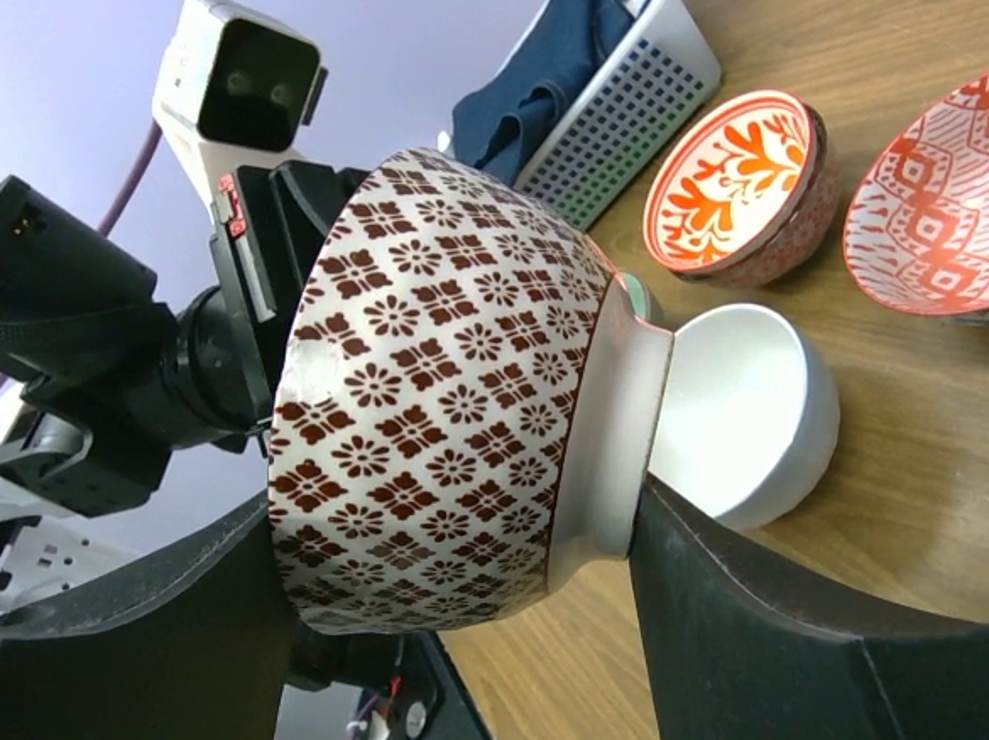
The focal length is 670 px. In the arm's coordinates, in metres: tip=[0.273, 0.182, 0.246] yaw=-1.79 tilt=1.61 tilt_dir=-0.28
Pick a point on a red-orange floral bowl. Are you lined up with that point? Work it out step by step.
Red-orange floral bowl: pixel (732, 181)
Spot straight below the gripper: (976, 699)
Error right in the image ≈ 0.025 m (measured parallel to the ground, though from here the point appears left of the landing spot)
Error up in the image ≈ 0.308 m
Image right, in the arm's axes = (cos(yaw), sin(yaw)) = (cos(-1.79), sin(-1.79)) = (-0.217, -0.976)
Image up, in the arm's axes = (-sin(yaw), cos(yaw)) = (0.976, -0.217)
Move = error right · image right + error up · image up = 0.025 · (-0.217, -0.976) + 0.308 · (0.976, -0.217) = (0.295, -0.091) m
Target = tip + move = (0.273, 0.182) + (0.295, -0.091) = (0.568, 0.091) m
Length of the move = √(0.295² + (-0.091)²) = 0.309 m
Lined up (within 0.02 m)? 0.309 ≥ 0.02, so no
